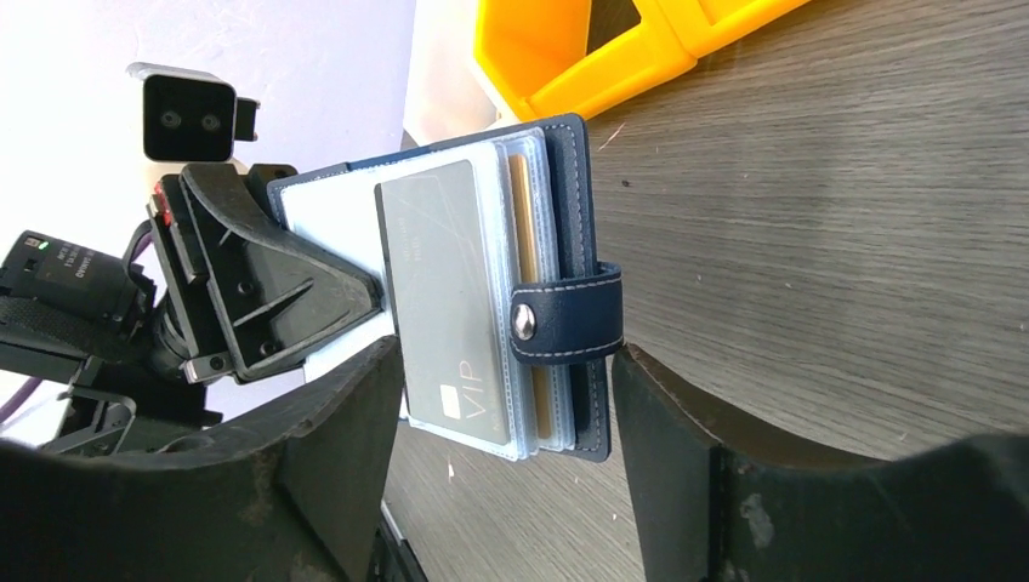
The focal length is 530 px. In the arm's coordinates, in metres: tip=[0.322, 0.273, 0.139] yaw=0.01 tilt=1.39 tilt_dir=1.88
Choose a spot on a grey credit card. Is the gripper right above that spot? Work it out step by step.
Grey credit card: pixel (437, 275)
Where the gripper would land: (515, 353)
Gap right in the image ≈ -0.022 m
Gap up in the image ≈ 0.027 m
Image right, in the arm's axes = (cos(yaw), sin(yaw)) = (cos(0.01), sin(0.01)) = (1.000, 0.010)
Image up, in the arm's axes = (-sin(yaw), cos(yaw)) = (-0.010, 1.000)
Move = gap right * image right + gap up * image up = -0.022 * (1.000, 0.010) + 0.027 * (-0.010, 1.000) = (-0.022, 0.027) m
Target = tip + move = (0.322, 0.273) + (-0.022, 0.027) = (0.300, 0.300) m
Distance to move = sqrt((-0.022)^2 + 0.027^2) = 0.035 m
Lined up (within 0.02 m)? 0.035 >= 0.02, so no
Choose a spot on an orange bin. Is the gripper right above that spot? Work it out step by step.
Orange bin: pixel (541, 45)
Where the gripper would land: (515, 353)
Gap right in the image ≈ -0.080 m (measured in the arm's xy plane; from this camera angle, the point appears right of the landing spot)
Gap up in the image ≈ 0.218 m
Image right, in the arm's axes = (cos(yaw), sin(yaw)) = (cos(0.01), sin(0.01)) = (1.000, 0.010)
Image up, in the arm's axes = (-sin(yaw), cos(yaw)) = (-0.010, 1.000)
Move = gap right * image right + gap up * image up = -0.080 * (1.000, 0.010) + 0.218 * (-0.010, 1.000) = (-0.082, 0.217) m
Target = tip + move = (0.322, 0.273) + (-0.082, 0.217) = (0.240, 0.490) m
Distance to move = sqrt((-0.082)^2 + 0.217^2) = 0.232 m
Lined up (within 0.02 m)? 0.232 >= 0.02, so no
